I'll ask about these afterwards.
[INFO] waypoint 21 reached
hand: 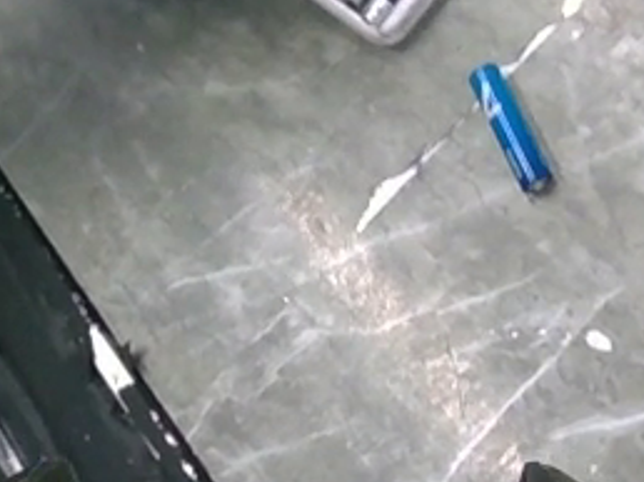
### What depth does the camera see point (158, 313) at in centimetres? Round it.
37

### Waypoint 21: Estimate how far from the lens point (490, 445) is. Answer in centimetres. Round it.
30

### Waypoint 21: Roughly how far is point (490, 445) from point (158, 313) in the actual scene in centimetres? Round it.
14

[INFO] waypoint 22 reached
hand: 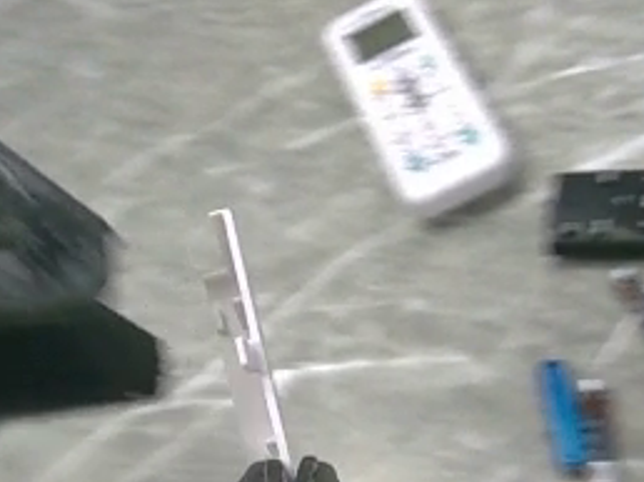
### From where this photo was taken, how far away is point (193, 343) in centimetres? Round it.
44

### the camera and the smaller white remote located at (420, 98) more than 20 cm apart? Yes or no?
Yes

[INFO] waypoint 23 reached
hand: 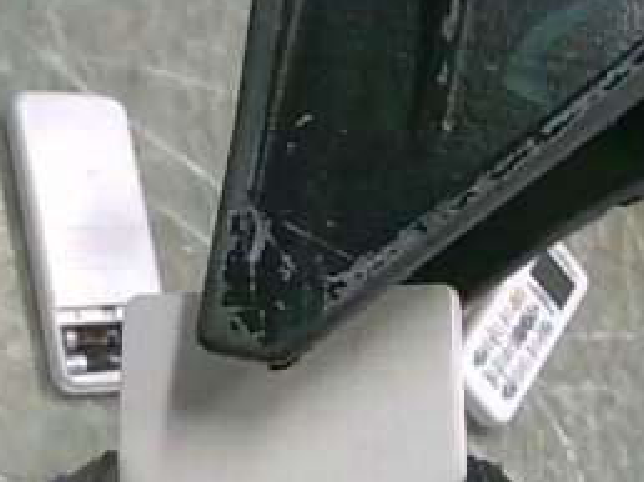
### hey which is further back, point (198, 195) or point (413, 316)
point (198, 195)

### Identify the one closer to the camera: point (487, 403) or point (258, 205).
point (258, 205)

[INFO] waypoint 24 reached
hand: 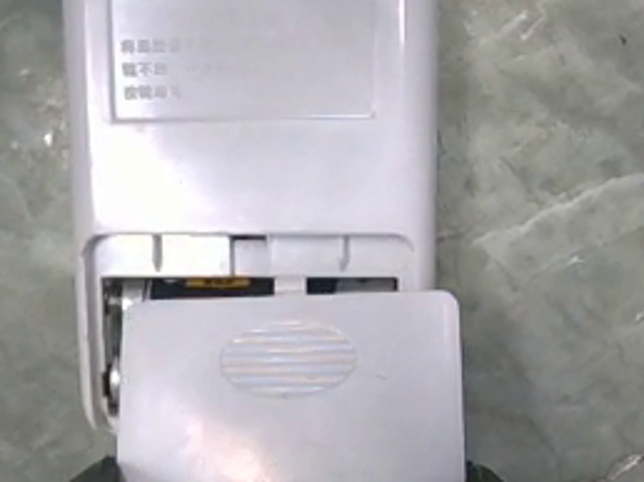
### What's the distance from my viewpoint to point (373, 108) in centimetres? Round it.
14

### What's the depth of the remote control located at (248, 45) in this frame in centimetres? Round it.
14

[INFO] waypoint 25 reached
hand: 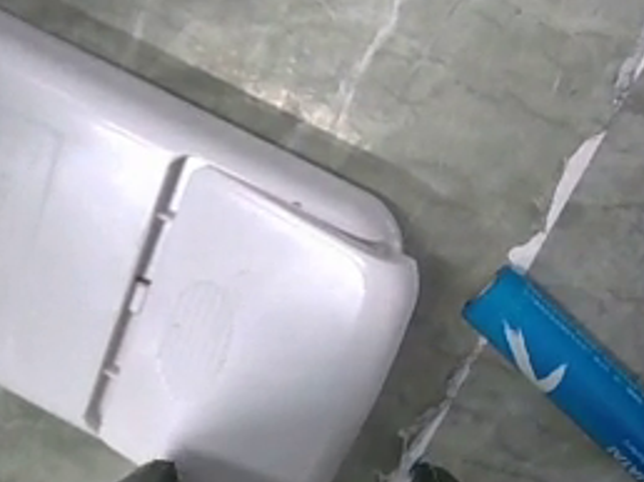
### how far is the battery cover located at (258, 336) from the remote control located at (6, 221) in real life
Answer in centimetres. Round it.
4

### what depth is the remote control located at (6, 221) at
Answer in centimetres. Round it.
15

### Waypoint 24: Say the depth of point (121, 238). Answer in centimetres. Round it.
15

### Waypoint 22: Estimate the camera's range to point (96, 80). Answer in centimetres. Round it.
58

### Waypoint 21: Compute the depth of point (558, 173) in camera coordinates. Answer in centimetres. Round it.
31

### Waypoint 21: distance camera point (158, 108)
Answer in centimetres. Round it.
39

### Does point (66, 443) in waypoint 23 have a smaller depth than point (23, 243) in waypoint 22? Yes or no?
No

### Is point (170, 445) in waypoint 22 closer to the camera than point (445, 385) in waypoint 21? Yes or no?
No

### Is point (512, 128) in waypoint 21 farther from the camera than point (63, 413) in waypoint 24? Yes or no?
Yes

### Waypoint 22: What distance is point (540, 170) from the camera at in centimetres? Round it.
43

